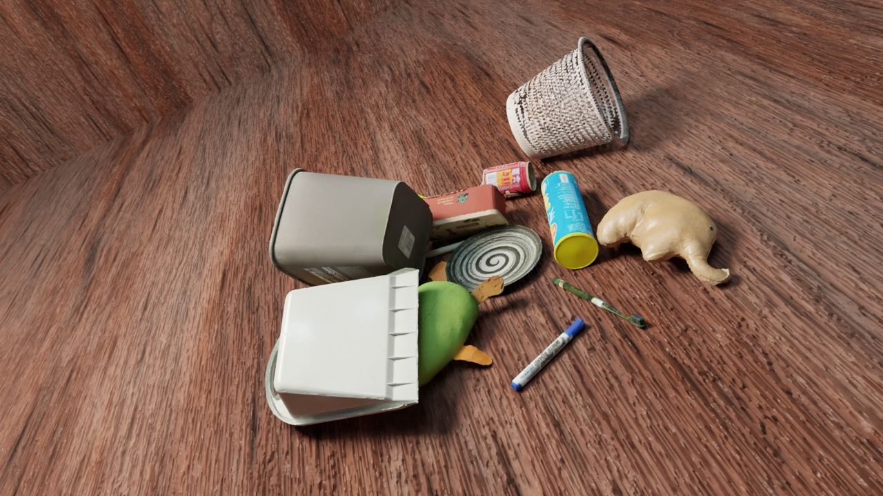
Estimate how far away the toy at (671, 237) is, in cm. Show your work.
Edge pixels: (598, 224), (730, 272)
Real span across the line of sight ≈ 21.6 cm
Apparent span = √((730 − 598)² + (272 − 224)²) = 140 px
Focal length ≈ 630 px
Distance from the camera = focal length × real span / apparent span = 630 × 21.6 / 140 = 97.2 cm
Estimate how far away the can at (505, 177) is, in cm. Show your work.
Edge pixels: (481, 184), (534, 173)
Real span across the line of sight ≈ 11.0 cm
Apparent span = √((534 − 481)² + (184 − 173)²) = 54 px
Distance from the camera = focal length × real span / apparent span = 630 × 11.0 / 54 = 128.3 cm
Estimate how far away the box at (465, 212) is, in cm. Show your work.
Edge pixels: (432, 223), (506, 206)
Real span across the line of sight ≈ 14.5 cm
Apparent span = √((506 − 432)² + (223 − 206)²) = 76 px
Distance from the camera = focal length × real span / apparent span = 630 × 14.5 / 76 = 120.2 cm
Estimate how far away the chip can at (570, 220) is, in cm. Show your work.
Edge pixels: (560, 170), (579, 269)
Real span across the line of sight ≈ 17.5 cm
Apparent span = √((579 − 560)² + (269 − 170)²) = 101 px
Distance from the camera = focal length × real span / apparent span = 630 × 17.5 / 101 = 109.2 cm
